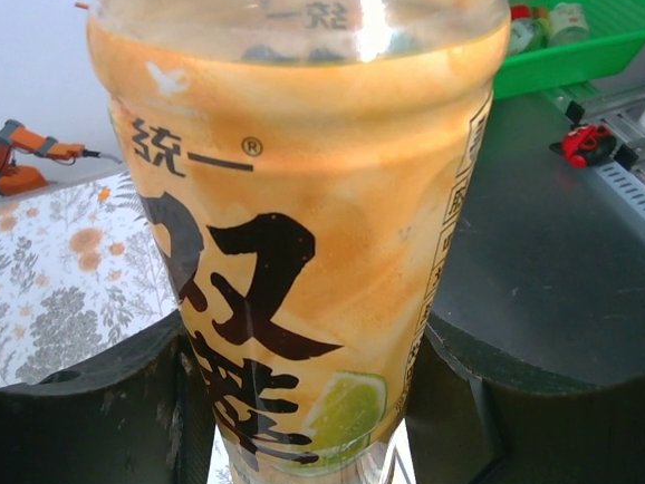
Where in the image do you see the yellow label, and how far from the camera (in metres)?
[287, 307], 0.067 metres

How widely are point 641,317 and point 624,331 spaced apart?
1.20 inches

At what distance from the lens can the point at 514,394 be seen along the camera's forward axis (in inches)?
2.55

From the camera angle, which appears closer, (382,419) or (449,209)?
(449,209)

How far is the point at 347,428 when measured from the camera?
0.304 ft

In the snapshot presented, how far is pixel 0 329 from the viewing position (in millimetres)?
532

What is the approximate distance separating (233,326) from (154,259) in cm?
55.5

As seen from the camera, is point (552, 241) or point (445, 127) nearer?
point (445, 127)

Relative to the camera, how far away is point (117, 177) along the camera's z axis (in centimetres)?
68.5

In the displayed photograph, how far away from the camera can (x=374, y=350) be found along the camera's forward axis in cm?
8.0

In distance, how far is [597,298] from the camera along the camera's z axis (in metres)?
0.517

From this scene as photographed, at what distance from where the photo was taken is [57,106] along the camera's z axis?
2.133 ft

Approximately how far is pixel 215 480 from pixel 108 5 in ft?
1.494

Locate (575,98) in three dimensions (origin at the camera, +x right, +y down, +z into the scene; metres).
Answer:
(0.422, -0.240, 0.740)

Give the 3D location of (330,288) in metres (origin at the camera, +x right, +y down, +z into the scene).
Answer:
(0.001, 0.007, 0.066)

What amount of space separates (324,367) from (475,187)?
1.968 feet

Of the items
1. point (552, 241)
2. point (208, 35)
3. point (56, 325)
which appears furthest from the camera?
point (552, 241)

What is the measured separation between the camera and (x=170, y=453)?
8.8cm
